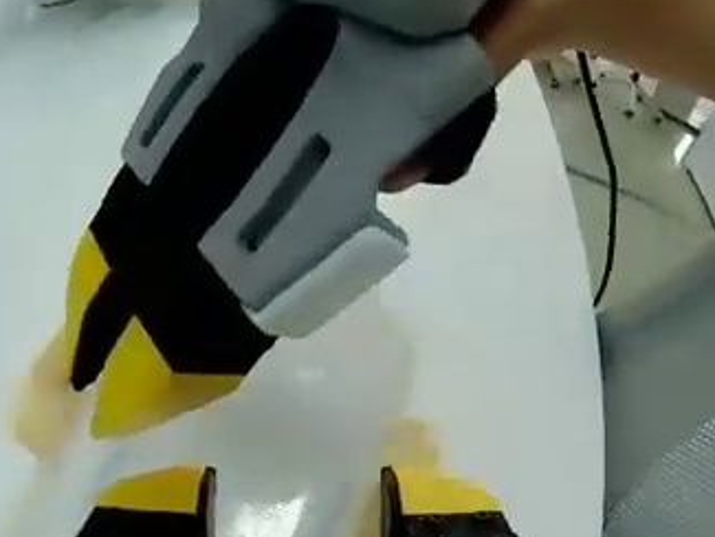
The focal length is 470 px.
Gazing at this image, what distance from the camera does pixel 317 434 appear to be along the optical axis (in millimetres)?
221

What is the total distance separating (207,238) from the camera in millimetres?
95

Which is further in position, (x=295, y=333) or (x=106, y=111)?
(x=106, y=111)

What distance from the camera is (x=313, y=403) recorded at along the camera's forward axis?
0.761ft

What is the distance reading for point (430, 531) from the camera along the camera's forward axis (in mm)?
82

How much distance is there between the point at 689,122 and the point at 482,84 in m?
3.518

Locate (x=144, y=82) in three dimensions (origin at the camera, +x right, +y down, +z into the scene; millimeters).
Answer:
(-205, -182, 394)

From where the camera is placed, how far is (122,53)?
0.429 m

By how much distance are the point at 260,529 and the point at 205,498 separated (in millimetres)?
119

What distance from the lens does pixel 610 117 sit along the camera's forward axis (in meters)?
2.528

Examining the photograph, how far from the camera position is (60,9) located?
19.98 inches

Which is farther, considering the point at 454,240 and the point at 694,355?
the point at 454,240

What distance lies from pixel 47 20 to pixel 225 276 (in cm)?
66.1

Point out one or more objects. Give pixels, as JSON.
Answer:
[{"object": "clear plastic container", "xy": [293, 434]}]

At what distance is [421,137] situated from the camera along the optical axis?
3.19 inches

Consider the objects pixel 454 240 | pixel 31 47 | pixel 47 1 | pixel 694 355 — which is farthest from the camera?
pixel 47 1

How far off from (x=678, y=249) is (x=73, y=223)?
231.0 cm

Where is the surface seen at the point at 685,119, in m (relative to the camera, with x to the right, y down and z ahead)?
(2.343, -0.994, 2.553)
